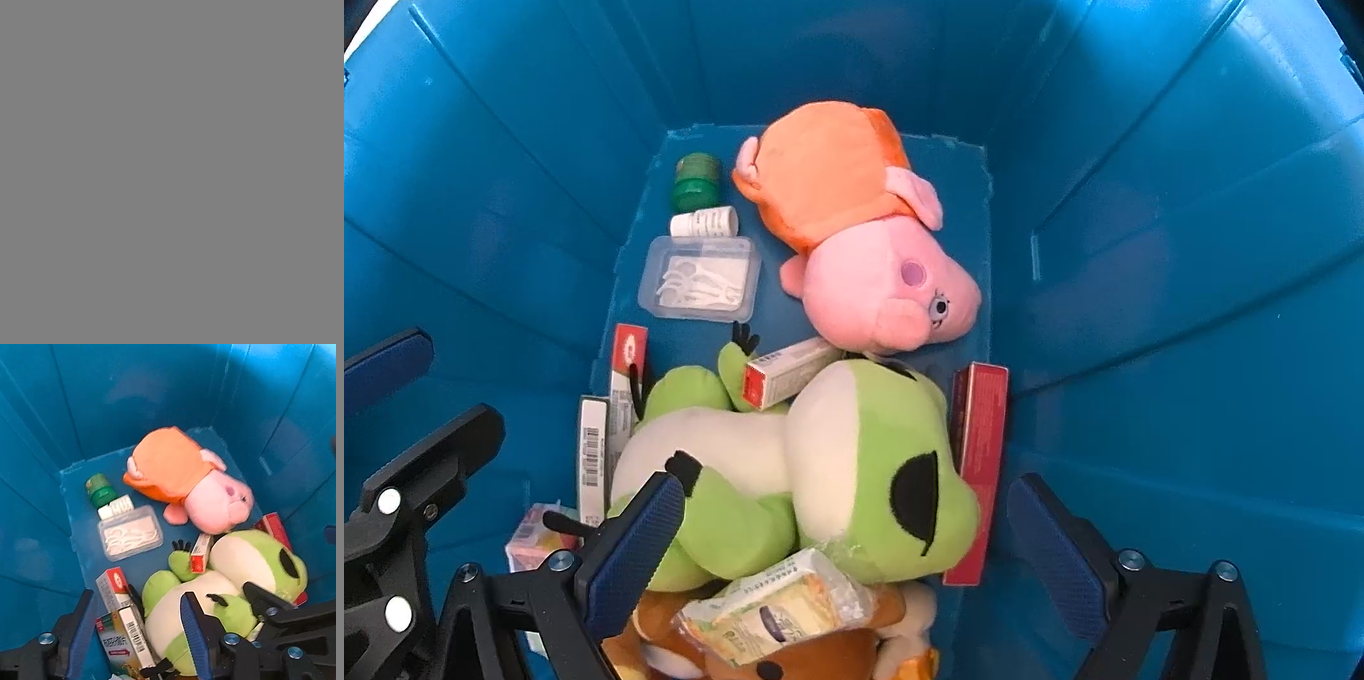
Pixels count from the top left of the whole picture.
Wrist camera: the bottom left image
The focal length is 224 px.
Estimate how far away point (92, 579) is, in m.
0.306
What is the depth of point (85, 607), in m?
0.098
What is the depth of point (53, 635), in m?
0.075
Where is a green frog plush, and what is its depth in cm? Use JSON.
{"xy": [228, 581], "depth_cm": 22.2}
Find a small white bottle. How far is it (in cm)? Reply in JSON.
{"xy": [116, 509], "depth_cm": 30.3}
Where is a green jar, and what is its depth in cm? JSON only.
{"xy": [99, 490], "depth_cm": 30.3}
